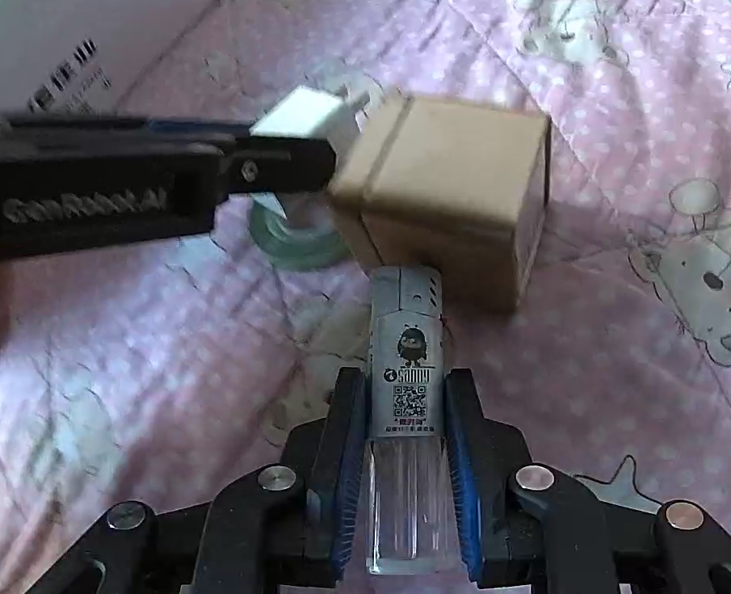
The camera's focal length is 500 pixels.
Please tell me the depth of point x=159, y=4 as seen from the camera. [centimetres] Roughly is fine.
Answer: The depth is 26 cm.
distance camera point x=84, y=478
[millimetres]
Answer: That's 164 mm.
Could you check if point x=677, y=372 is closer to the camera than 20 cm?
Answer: yes
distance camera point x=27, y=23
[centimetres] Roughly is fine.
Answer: About 19 cm.
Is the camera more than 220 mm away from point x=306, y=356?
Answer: no
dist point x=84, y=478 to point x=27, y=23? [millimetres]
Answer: Just about 223 mm.
